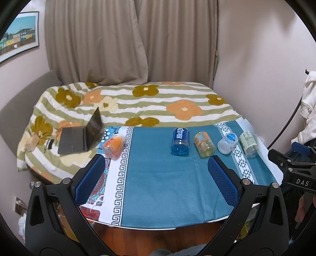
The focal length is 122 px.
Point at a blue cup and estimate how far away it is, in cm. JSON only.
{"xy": [180, 141], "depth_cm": 38.5}
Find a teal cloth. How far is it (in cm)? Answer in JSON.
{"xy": [162, 183], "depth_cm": 33.1}
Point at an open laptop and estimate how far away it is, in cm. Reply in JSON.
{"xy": [82, 135], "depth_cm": 74.3}
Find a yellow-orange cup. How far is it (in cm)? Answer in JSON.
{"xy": [203, 144], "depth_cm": 38.3}
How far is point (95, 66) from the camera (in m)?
1.26
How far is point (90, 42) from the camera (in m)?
1.04
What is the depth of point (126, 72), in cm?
132.5
